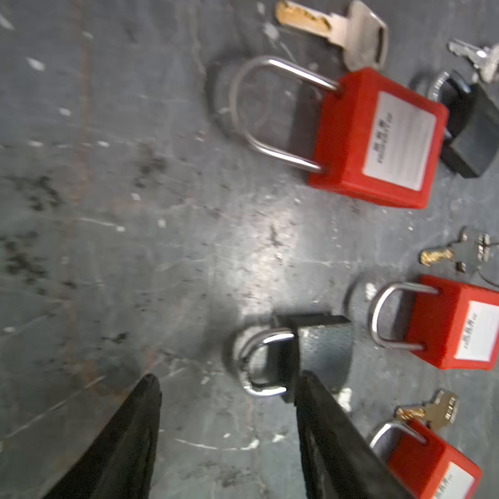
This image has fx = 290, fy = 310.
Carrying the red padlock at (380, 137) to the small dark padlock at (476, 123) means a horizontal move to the right in the frame.
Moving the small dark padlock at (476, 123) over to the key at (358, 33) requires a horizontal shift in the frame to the left.
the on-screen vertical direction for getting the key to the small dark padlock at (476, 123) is down
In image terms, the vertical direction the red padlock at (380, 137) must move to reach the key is up.
